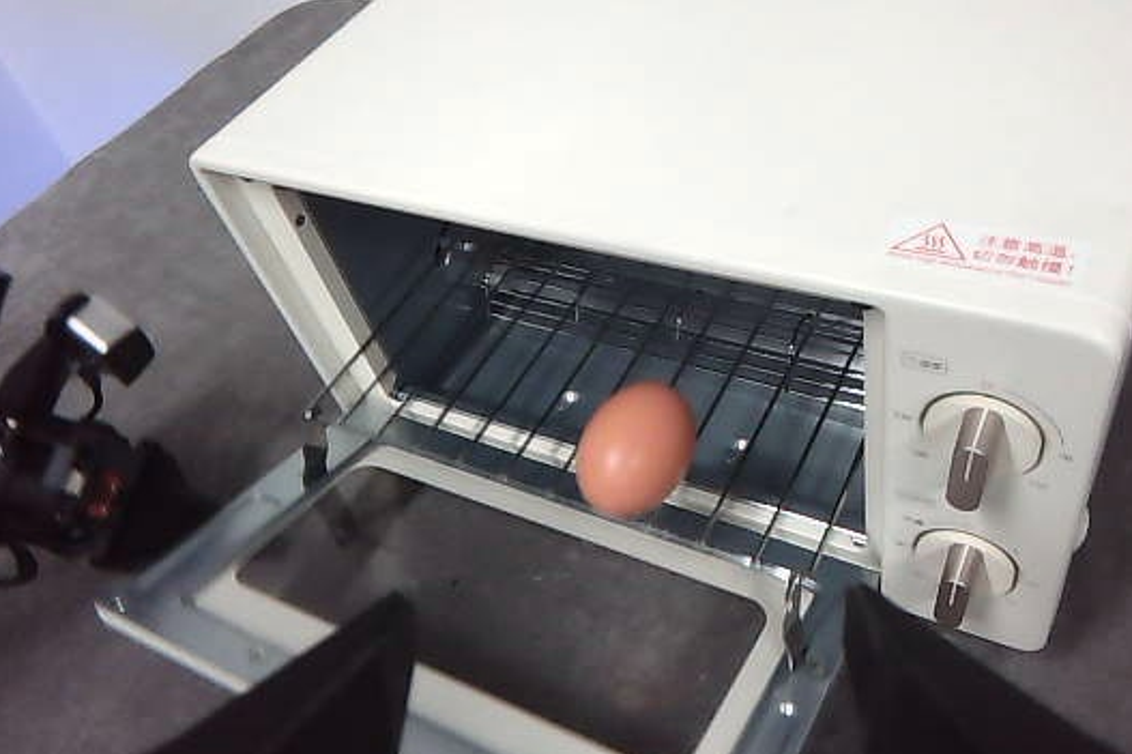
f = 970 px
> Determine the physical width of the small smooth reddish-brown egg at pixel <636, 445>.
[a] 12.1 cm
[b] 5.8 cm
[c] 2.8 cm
[b]
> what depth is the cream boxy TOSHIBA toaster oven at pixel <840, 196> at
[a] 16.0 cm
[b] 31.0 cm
[b]
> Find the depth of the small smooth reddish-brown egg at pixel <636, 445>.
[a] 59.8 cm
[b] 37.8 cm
[b]
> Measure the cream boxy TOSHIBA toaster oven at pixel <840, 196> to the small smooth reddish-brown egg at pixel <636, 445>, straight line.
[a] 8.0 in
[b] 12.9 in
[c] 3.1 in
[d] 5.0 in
[d]
